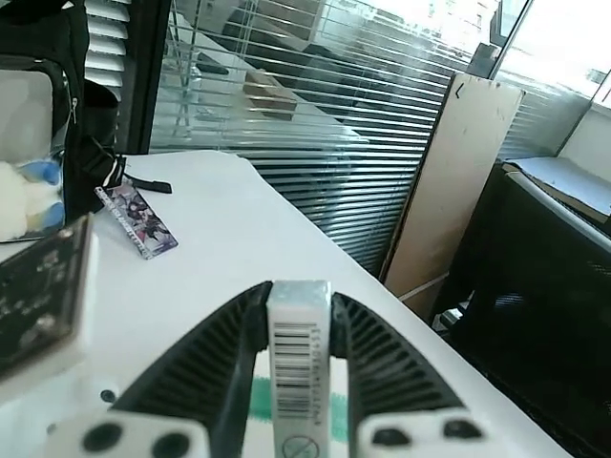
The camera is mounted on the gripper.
Between the spot at (390, 147) and the spot at (473, 70), how far is it?
A. 31.5cm
B. 20.3cm
-> A
Hey, which is nearer the camera, the dark bag at (43, 86) or the small tag at (138, 222)?
A. the small tag
B. the dark bag
-> B
Depth ordering question: the spot at (238, 169) in front of the spot at (390, 147) relative to the camera?
A. Yes
B. No
-> A
